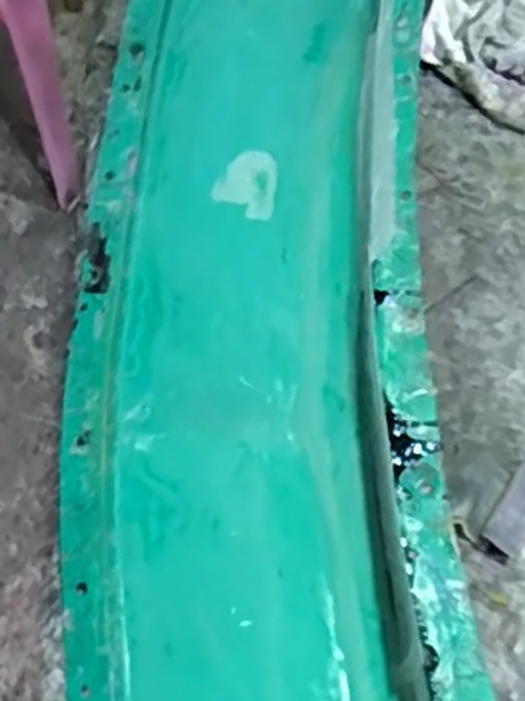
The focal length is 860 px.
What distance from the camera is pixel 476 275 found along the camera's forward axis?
2.450 feet

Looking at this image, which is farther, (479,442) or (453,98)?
(453,98)

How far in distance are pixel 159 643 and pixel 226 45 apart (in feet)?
1.615

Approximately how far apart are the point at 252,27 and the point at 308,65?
0.196 feet

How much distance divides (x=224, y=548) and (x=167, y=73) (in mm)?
400

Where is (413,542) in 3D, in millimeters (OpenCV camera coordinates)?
(86, 111, 506)

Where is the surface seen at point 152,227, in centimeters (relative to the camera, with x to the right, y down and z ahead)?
(-8.8, -9.7, 67.4)

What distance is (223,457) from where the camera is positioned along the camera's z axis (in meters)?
0.605

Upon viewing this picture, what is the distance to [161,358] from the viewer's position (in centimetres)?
63.8

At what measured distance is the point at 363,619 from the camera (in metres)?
0.556

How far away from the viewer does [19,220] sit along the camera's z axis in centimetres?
161.8

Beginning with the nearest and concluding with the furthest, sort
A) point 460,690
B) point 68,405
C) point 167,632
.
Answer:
point 460,690
point 167,632
point 68,405

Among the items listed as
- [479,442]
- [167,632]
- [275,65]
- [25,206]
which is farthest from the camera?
[25,206]

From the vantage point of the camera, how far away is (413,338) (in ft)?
1.862

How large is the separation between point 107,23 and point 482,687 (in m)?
0.663

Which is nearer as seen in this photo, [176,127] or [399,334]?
[399,334]

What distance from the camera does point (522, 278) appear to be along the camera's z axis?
29.56 inches

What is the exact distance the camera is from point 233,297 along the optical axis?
65.9 centimetres

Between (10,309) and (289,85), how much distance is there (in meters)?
0.962

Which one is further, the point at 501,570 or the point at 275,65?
the point at 275,65

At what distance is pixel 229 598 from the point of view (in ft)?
1.842

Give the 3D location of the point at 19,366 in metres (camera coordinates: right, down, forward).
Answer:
(-0.436, 0.029, 1.500)

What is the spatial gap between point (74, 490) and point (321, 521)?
6.68 inches
